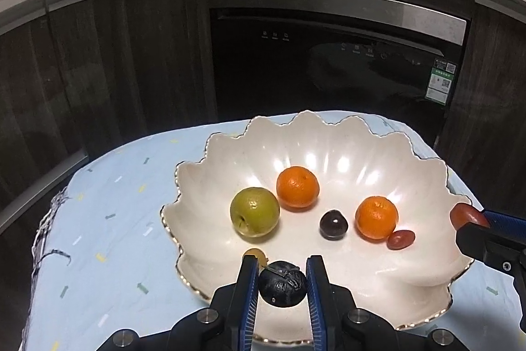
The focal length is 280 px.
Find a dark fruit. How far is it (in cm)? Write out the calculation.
Location: (281, 288)
Edge pixels: (279, 260), (284, 308)
Apparent size = √((284 − 279)² + (308 − 260)²) = 48 px
Real size ≈ 2.0 cm
Distance from the camera = focal length × real size ÷ apparent size = 280 × 2.0 ÷ 48 = 11.7 cm
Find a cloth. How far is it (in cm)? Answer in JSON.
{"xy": [103, 247], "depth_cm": 25.9}
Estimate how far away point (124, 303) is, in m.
0.215
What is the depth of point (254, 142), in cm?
32.9
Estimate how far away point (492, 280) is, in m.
0.225
